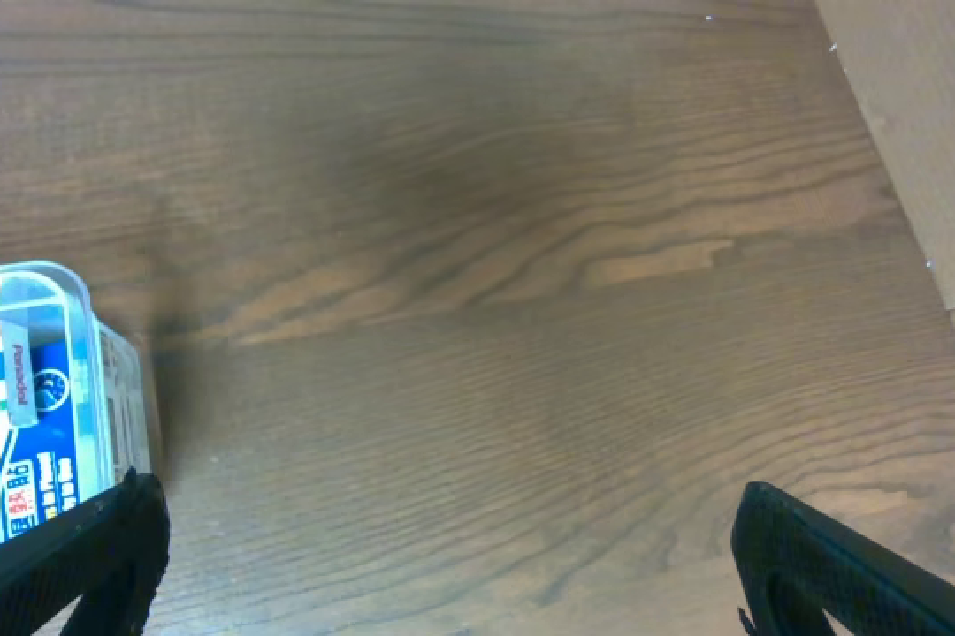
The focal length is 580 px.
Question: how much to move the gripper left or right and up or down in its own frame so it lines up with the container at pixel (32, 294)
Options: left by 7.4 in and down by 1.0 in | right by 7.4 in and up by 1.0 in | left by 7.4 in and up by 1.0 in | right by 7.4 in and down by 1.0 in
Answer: left by 7.4 in and down by 1.0 in

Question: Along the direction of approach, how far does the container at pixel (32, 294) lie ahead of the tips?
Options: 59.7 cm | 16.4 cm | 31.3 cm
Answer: 16.4 cm

